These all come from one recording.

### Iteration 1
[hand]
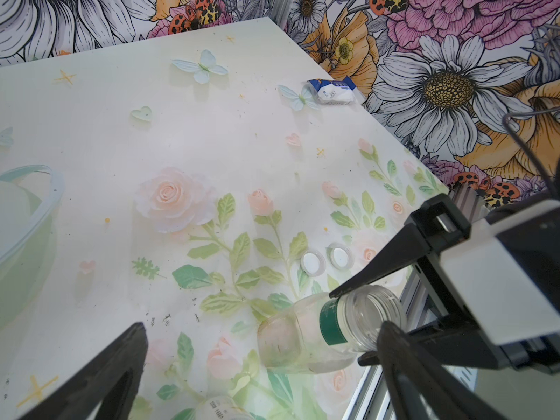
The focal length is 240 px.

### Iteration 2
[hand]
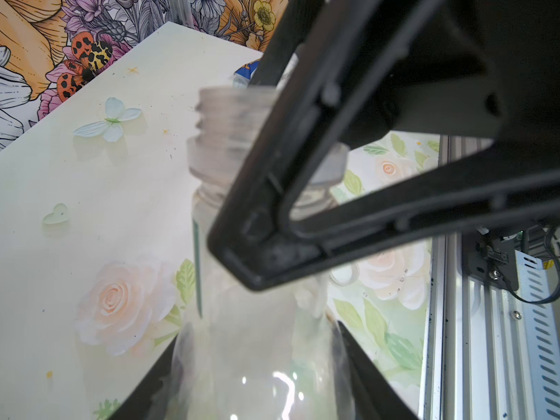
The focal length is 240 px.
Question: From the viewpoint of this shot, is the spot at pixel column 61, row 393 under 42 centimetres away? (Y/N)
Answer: Y

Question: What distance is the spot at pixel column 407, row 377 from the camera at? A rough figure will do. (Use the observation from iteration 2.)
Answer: 30 centimetres

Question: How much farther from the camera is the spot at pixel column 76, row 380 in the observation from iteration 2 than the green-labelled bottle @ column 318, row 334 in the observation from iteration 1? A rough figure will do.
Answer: 6 centimetres

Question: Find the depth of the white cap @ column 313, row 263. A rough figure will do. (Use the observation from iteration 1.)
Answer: 40 centimetres

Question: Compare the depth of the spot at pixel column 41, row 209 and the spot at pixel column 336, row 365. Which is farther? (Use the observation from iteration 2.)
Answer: The spot at pixel column 41, row 209

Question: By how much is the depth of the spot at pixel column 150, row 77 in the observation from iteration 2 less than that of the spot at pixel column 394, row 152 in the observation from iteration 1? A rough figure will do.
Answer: 14 centimetres

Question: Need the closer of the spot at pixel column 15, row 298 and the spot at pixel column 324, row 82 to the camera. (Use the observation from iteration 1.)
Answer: The spot at pixel column 15, row 298

